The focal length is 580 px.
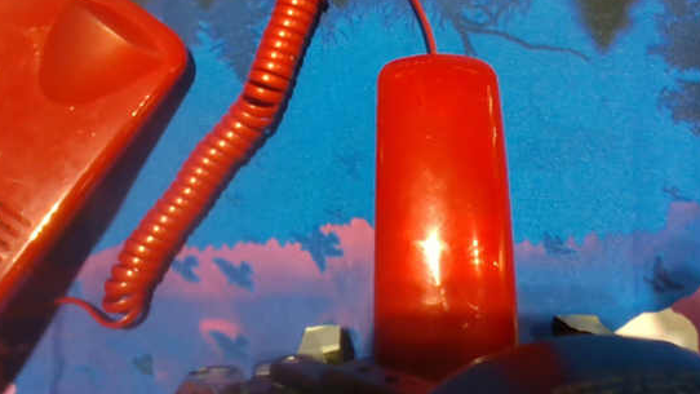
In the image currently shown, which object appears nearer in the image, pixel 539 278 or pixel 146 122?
pixel 146 122

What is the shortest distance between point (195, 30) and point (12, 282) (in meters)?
0.115

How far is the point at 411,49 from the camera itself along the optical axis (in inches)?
9.34

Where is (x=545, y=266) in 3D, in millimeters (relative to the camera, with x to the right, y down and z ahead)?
(77, 28, 233)

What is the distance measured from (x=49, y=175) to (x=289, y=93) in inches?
3.65

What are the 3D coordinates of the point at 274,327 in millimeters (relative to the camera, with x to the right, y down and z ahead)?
(-30, 51, 229)

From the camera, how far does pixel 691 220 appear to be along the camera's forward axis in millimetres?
235

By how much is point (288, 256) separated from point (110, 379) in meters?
0.083

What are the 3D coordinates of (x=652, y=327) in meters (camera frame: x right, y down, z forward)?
(0.119, 0.051, 0.233)

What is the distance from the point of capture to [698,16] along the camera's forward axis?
9.45 inches

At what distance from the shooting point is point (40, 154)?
0.651 ft

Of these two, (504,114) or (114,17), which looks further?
(504,114)

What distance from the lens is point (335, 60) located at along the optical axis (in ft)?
0.777

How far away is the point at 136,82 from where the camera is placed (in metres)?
0.211

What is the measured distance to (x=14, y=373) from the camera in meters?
0.225

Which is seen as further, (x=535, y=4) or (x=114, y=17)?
(x=535, y=4)

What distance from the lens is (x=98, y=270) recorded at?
22.7 centimetres

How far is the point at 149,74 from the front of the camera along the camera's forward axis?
213mm

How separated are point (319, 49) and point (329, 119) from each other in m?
0.029

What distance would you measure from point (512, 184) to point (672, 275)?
72mm

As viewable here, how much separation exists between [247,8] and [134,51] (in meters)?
0.049
